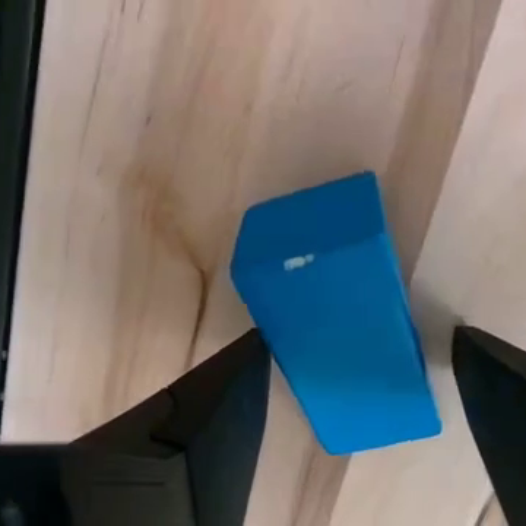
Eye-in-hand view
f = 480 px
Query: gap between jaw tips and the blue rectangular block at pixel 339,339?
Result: 25 mm
